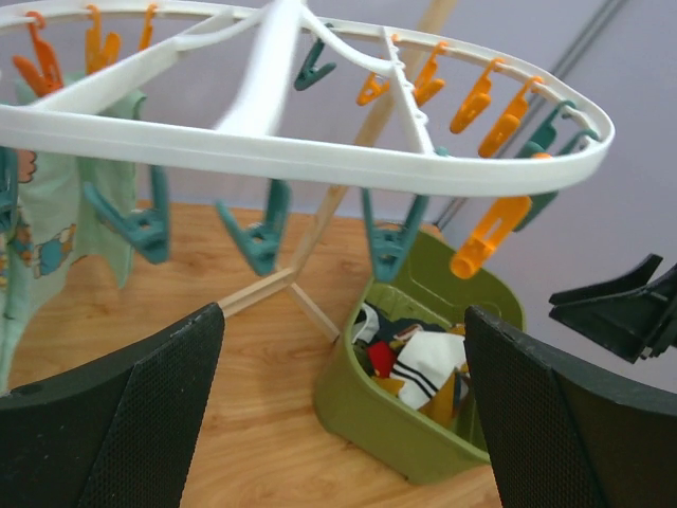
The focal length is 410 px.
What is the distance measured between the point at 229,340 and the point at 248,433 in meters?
0.145

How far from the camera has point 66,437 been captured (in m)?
0.065

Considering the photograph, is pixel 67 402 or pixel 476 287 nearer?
pixel 67 402

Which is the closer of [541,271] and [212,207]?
[212,207]

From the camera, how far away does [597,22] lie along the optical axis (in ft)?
2.757

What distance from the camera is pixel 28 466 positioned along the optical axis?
0.059 m

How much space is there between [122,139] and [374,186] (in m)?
0.091

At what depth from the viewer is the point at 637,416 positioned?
0.198 ft

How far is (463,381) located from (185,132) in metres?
0.615

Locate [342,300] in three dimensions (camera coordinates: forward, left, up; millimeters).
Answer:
(796, 7, -83)

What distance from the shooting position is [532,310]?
0.976 metres

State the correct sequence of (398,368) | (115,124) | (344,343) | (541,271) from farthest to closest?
1. (541,271)
2. (398,368)
3. (344,343)
4. (115,124)

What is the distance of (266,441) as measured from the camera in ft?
1.802

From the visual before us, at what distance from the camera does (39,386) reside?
75 millimetres

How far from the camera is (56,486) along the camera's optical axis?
0.215ft

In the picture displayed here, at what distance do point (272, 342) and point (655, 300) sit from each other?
0.503m

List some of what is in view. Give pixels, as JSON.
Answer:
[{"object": "big white oval plastic hanger", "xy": [317, 159]}]

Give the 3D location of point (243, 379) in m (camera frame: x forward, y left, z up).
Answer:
(0.596, 0.147, -0.177)
